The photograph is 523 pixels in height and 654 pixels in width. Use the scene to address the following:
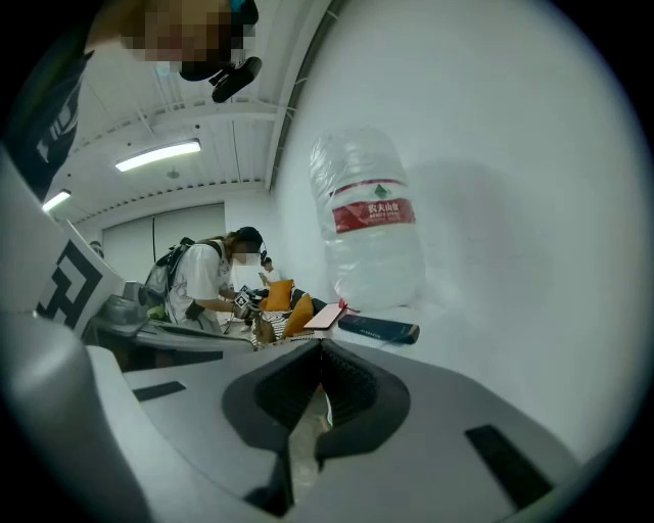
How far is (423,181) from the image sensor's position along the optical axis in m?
0.38

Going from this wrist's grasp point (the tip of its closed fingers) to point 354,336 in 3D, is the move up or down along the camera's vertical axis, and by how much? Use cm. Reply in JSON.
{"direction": "down", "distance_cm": 9.6}

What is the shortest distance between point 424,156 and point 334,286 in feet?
1.54

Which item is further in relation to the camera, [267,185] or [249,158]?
[267,185]

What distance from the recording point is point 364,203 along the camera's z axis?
0.29 meters

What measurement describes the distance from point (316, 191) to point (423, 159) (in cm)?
34.2

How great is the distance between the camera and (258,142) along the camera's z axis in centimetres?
182.4

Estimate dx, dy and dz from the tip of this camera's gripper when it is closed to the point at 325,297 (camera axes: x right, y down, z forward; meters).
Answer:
(0.018, 0.226, 1.199)

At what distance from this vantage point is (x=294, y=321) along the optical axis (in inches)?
40.72

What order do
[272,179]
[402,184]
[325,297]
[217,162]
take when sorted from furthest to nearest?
[272,179] → [217,162] → [325,297] → [402,184]

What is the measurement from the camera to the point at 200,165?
1.90 m

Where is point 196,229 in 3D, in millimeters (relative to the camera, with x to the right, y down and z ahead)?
(-2632, -746, 2619)

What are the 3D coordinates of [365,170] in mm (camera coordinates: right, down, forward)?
(88, -204, 293)

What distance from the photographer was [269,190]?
2.98m

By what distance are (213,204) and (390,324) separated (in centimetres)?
377.1

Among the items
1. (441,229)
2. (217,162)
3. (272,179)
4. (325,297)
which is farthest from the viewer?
(272,179)

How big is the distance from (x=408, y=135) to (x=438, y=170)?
174 mm

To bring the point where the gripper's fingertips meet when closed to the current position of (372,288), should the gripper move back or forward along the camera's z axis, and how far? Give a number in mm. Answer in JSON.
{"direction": "forward", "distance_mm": 219}

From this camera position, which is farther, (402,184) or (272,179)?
(272,179)

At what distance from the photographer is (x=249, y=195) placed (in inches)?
112.27

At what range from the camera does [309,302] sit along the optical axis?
4.283 ft

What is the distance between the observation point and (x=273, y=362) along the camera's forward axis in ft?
0.23

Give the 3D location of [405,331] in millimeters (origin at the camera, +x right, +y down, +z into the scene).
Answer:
(149, 122, 252)

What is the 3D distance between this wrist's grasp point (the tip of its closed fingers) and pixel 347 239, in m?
0.25

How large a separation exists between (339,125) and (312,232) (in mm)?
854

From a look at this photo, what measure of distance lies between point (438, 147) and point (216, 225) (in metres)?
3.59
